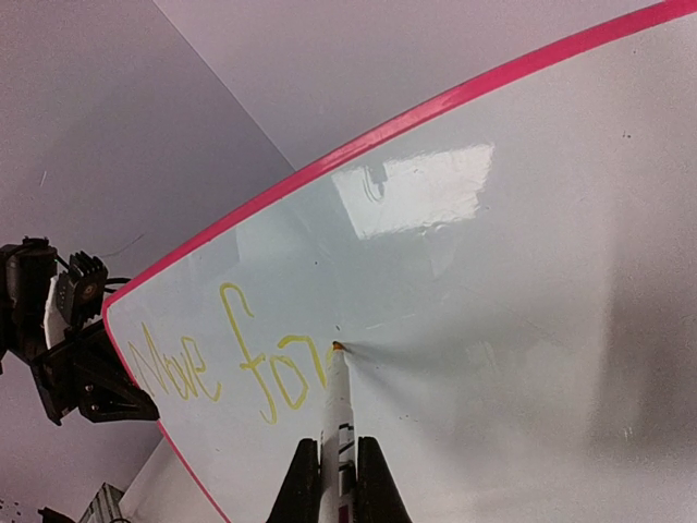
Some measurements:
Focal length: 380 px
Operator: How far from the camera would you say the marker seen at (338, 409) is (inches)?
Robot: 4.3
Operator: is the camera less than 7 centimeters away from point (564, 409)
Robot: no
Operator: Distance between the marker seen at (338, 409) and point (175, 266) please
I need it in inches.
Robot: 4.7
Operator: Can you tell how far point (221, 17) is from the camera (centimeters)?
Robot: 54.2
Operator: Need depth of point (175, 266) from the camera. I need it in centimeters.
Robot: 18.1
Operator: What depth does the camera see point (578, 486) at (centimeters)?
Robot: 11.5
